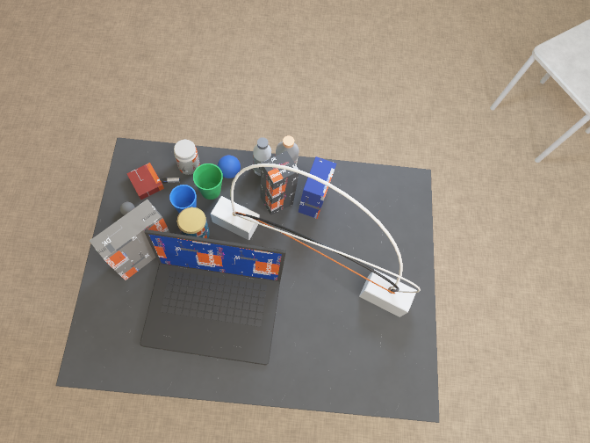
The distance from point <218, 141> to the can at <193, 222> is 1.4 m.
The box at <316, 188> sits 1.2 m from the camera.
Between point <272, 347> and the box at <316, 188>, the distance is 0.4 m.
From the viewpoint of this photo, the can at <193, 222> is 1.2 m away.
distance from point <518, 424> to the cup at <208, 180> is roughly 1.7 m
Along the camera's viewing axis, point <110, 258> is 1.1 m out.
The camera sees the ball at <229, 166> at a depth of 1.3 m.
